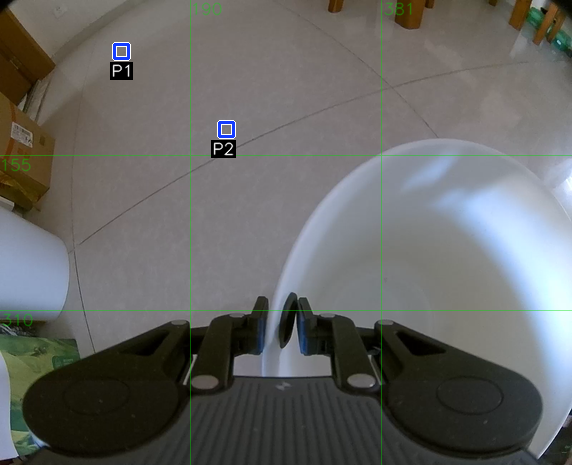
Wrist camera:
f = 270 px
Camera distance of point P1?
63.1 cm.
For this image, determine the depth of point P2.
44.8 cm.
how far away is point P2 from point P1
71.6 cm.
